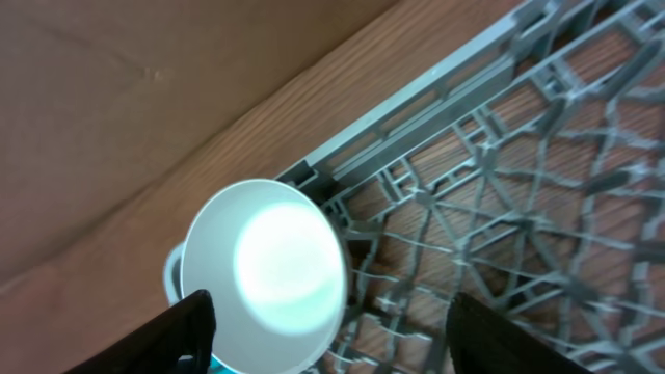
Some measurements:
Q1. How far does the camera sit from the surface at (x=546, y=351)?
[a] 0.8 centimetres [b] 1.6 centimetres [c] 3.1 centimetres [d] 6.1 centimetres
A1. [d] 6.1 centimetres

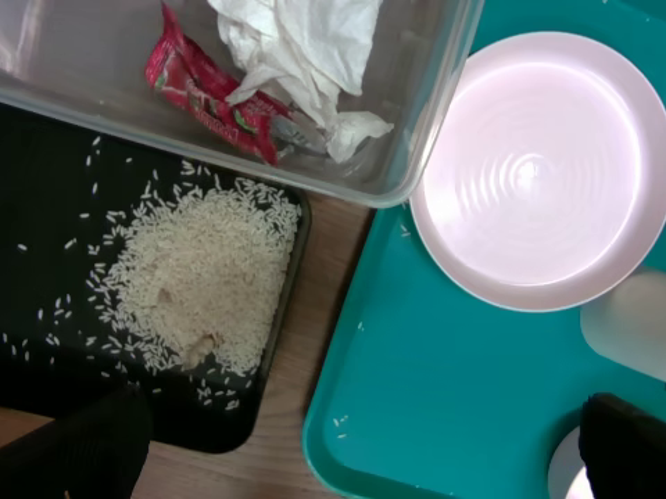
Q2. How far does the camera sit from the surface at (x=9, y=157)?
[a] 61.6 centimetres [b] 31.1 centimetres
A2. [b] 31.1 centimetres

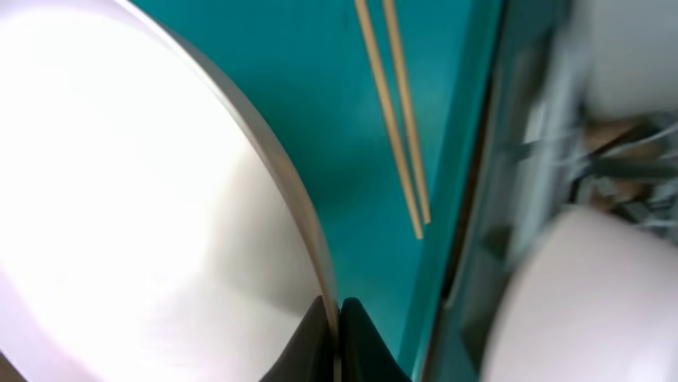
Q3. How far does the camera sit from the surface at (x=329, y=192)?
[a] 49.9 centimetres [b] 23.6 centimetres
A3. [b] 23.6 centimetres

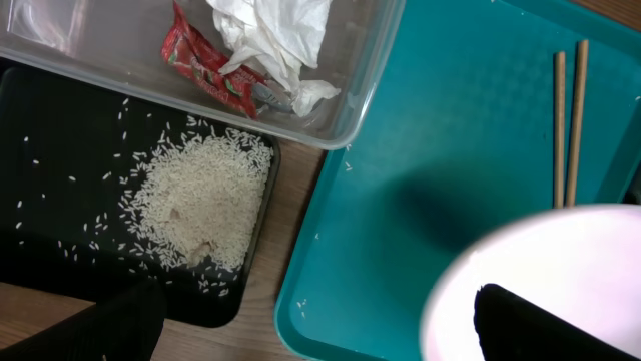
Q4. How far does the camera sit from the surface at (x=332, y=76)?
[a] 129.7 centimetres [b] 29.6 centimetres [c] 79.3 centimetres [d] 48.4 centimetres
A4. [b] 29.6 centimetres

